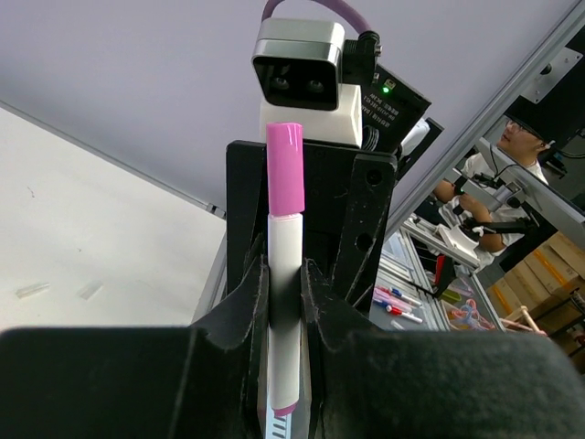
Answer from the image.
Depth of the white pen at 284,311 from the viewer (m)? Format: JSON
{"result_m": 0.133}
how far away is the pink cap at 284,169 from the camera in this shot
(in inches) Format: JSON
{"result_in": 4.6}
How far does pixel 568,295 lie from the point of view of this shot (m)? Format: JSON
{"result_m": 3.154}
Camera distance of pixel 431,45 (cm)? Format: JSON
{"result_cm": 67.0}
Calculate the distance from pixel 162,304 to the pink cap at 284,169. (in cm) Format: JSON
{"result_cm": 46.3}
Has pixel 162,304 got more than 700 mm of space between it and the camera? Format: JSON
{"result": false}
